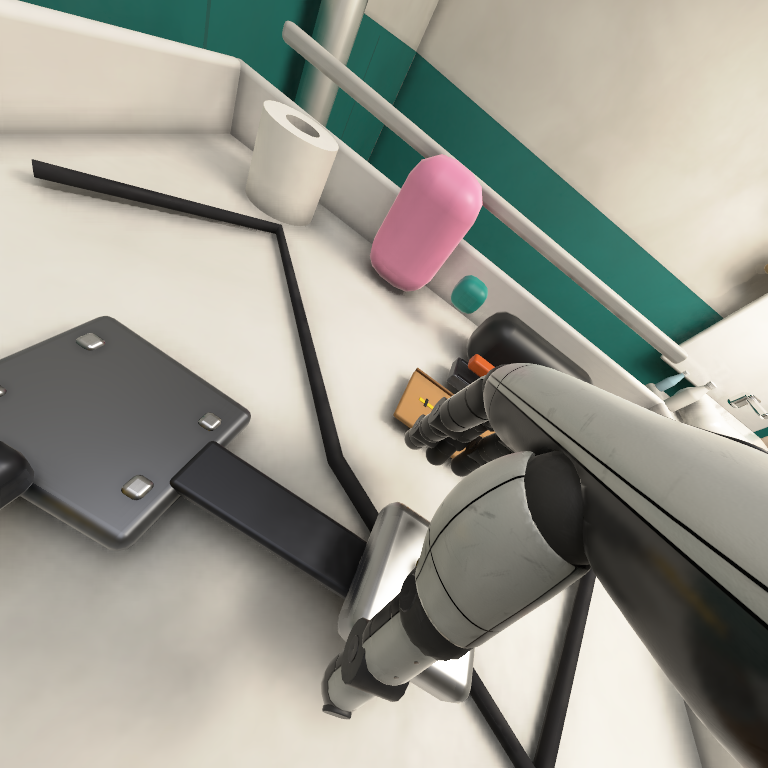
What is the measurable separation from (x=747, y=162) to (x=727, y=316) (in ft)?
1.95

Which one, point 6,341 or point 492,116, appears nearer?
point 6,341

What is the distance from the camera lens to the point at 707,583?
0.06 meters

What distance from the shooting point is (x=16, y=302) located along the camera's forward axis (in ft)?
0.82

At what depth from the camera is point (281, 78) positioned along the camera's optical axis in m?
0.78

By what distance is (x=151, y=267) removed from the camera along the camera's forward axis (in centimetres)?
33.4

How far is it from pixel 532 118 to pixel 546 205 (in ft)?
1.12

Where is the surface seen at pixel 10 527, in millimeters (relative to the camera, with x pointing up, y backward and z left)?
(-82, -183, 214)

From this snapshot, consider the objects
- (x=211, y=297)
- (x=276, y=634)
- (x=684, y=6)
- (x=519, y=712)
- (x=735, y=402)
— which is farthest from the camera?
(x=735, y=402)

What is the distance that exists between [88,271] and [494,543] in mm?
397

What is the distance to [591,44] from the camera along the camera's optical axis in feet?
3.78

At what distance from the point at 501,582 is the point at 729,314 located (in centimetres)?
212.8

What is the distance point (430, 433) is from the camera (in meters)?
0.24

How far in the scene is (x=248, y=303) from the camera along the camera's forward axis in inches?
14.70

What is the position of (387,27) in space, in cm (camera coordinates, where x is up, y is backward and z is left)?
(115.6, -103.6, -1.1)

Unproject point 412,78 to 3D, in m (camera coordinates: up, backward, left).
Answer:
(1.304, -1.363, -0.122)

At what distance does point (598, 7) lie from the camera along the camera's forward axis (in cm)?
110.1

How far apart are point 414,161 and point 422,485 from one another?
5.504 feet

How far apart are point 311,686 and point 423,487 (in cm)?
18.6

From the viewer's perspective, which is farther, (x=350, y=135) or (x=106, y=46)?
(x=350, y=135)

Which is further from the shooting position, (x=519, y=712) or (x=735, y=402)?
(x=735, y=402)

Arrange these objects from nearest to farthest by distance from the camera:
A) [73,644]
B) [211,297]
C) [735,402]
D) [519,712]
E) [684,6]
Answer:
[73,644] < [519,712] < [211,297] < [684,6] < [735,402]

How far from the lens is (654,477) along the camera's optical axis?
0.07 meters
